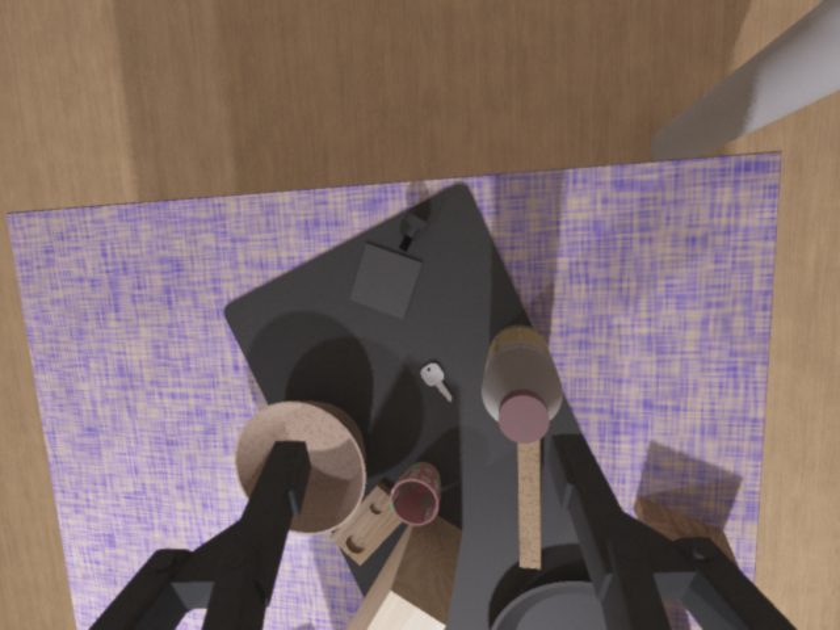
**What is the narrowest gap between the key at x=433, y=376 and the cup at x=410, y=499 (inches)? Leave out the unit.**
2.8

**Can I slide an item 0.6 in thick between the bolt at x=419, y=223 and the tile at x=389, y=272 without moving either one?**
No.

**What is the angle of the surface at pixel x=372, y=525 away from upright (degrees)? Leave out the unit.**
90

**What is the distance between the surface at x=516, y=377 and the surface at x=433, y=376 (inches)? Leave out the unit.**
6.6

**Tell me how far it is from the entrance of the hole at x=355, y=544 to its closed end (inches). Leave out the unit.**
0.3

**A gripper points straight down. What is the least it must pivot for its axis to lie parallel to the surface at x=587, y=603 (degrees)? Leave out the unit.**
90

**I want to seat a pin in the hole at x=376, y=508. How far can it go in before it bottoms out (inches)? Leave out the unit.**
0.2

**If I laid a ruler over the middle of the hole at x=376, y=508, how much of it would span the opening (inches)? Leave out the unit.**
0.6

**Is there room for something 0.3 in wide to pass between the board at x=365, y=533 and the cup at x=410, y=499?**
Yes.

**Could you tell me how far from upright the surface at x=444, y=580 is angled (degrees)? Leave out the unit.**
0

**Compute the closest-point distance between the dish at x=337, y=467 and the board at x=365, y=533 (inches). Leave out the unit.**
0.8

